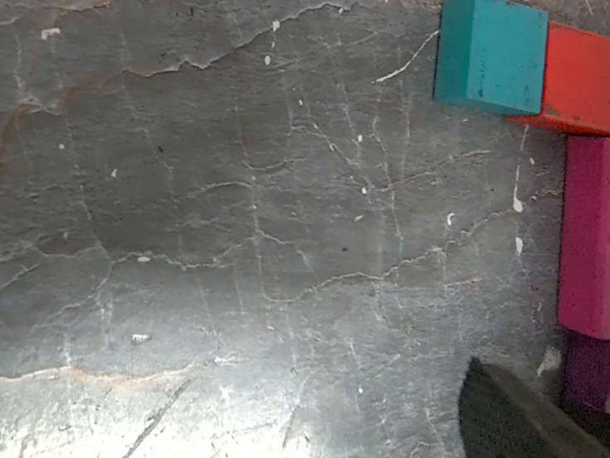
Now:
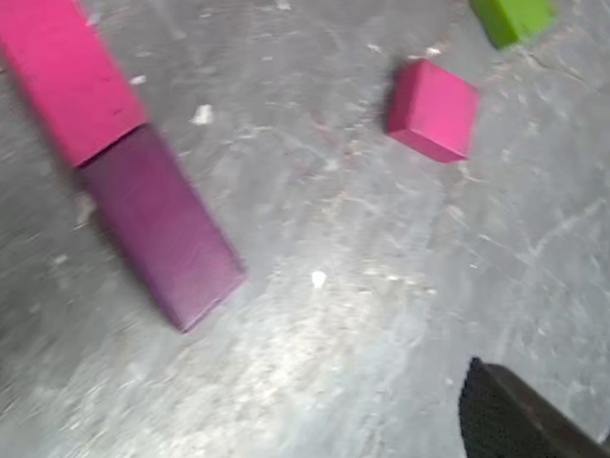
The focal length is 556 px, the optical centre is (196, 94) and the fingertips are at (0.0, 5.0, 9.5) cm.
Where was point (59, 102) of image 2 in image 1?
out of view
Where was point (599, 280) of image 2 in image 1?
out of view
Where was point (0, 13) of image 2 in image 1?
out of view
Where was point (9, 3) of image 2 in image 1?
out of view
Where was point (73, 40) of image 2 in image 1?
out of view
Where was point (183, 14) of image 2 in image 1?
out of view
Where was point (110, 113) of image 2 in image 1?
out of view
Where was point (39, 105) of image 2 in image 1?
[582, 256]
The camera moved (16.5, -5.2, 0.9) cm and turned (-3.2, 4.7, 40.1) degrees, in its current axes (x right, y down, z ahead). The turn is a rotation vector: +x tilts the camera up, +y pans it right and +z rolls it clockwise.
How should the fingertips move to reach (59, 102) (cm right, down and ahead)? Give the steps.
Match in image 1: out of view, so can't triangulate
Estimated depth ≈ 18.1 cm
Right of the camera = (x - centre x) · depth / focal length = (59 - 196) · 18.1 / 556 = -4.5 cm
Down from the camera = (y - centre y) · depth / focal length = (102 - 94) · 18.1 / 556 = 0.3 cm
From the fingertips = (right, down, depth) - fingertips = (-4.5, 0.3, 18.1) - (0.0, 5.0, 9.5) = (-4.5, -4.7, 8.6) cm
Between the fingers? no
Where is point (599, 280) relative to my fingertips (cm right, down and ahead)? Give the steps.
Match in image 1: out of view, so can't triangulate
Estimated depth ≈ 25.2 cm
Right of the camera ≈ 18.3 cm
Down from the camera ≈ 7.9 cm
From the fingertips = (right, down, depth) - fingertips = (18.3, 7.9, 25.2) - (0.0, 5.0, 9.5) = (18.3, 2.9, 15.7) cm
Between the fingers? no
